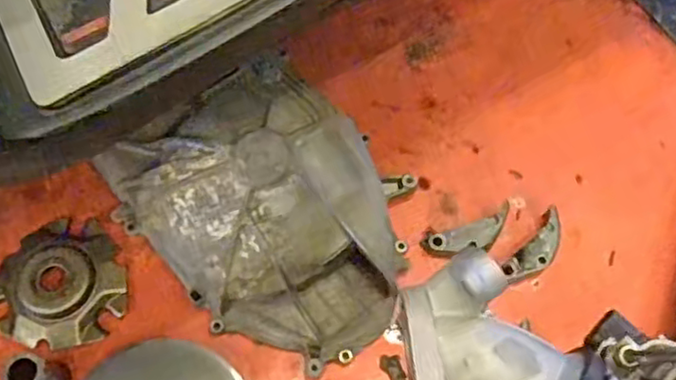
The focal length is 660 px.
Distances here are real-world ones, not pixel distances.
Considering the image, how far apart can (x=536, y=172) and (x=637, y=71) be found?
0.567ft

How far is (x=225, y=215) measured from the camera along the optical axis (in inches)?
21.84

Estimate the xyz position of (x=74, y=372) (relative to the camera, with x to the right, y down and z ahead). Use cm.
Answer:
(-22.8, 15.8, 57.1)

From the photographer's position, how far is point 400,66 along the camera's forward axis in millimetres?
714

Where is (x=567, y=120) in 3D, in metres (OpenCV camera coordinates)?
(0.243, -0.074, 0.700)

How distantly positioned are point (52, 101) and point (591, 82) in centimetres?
59.0

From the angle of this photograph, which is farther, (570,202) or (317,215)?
(570,202)

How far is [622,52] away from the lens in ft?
2.387

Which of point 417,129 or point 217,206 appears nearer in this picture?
point 217,206

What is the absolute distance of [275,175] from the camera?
557mm

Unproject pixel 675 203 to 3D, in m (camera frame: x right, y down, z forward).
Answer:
(0.335, 0.014, 0.657)

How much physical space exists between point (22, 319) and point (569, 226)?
1.680 feet

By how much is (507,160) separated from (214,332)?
1.104 feet

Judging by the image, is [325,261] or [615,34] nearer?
[325,261]

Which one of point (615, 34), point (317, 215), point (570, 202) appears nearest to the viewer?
point (317, 215)

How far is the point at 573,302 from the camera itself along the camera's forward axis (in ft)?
2.003

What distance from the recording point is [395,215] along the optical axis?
0.640m

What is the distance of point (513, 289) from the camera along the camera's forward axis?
0.612 metres

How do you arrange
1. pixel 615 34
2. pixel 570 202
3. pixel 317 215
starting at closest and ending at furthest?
pixel 317 215, pixel 570 202, pixel 615 34

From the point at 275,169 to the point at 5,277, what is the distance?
0.879ft

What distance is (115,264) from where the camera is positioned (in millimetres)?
608

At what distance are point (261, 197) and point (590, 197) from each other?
333 mm

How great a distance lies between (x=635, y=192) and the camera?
0.662 metres
